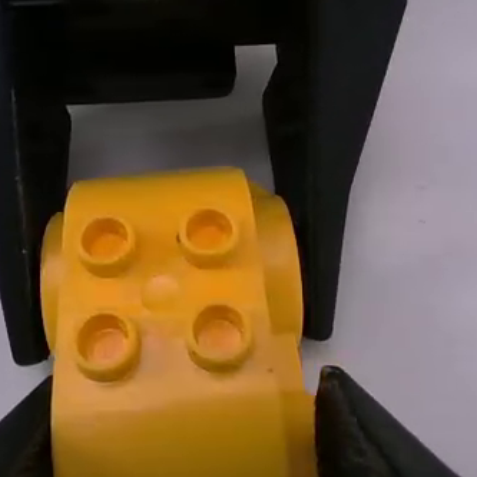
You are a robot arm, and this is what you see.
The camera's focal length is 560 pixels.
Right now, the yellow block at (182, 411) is 0.8 centimeters from the gripper tips.
